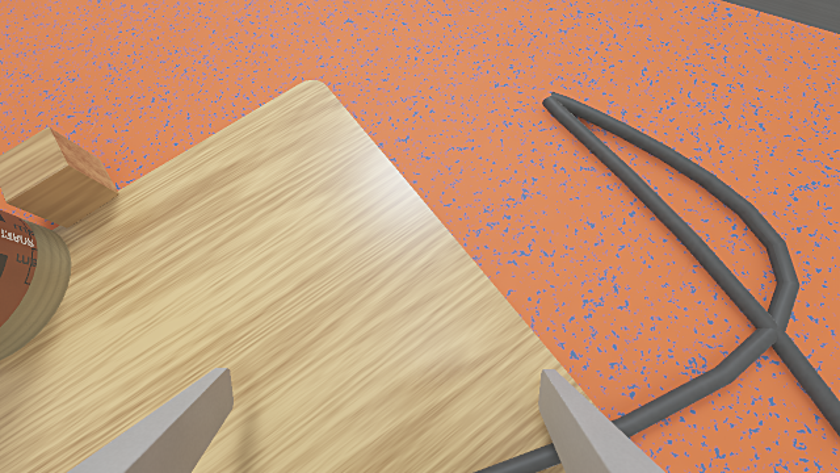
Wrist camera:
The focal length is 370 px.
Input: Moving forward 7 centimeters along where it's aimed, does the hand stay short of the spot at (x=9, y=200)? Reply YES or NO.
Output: NO
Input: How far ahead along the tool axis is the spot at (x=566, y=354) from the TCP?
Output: The spot at (x=566, y=354) lies ahead of the gripper tips, along the gripper axis, by 1.1 centimeters.
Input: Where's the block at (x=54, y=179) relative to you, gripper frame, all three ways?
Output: Relative to the jaws and in their own frame, the block at (x=54, y=179) is 14.3 centimeters left, 6.8 centimeters up and 4.7 centimeters forward.
